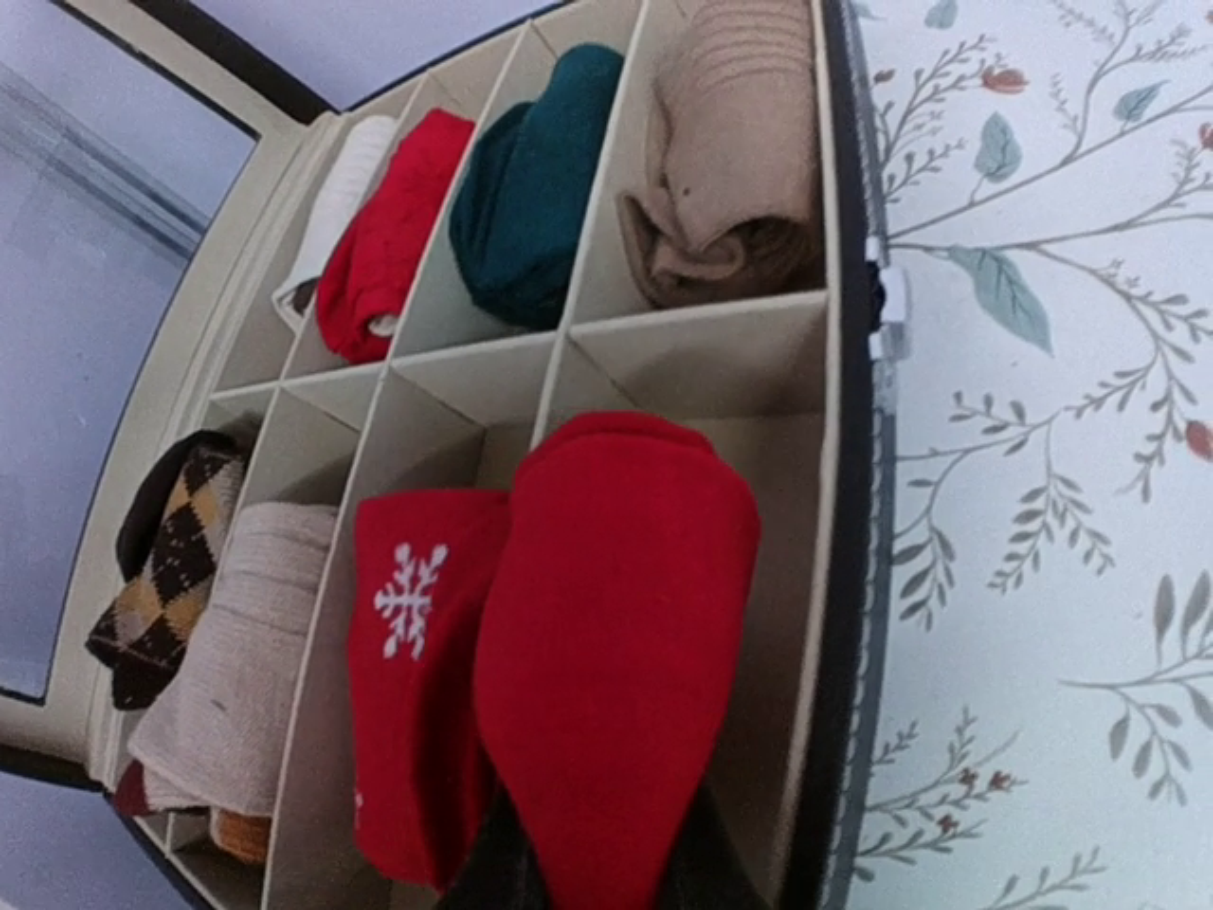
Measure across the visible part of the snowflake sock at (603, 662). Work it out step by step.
Physical span: about 3.3 cm
Edges: (481, 636), (727, 690)
Span in the image = sqrt((727 - 481)^2 + (690 - 636)^2) = 252 px
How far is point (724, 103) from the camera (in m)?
0.141
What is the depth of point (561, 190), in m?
0.166
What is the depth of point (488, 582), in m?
0.120
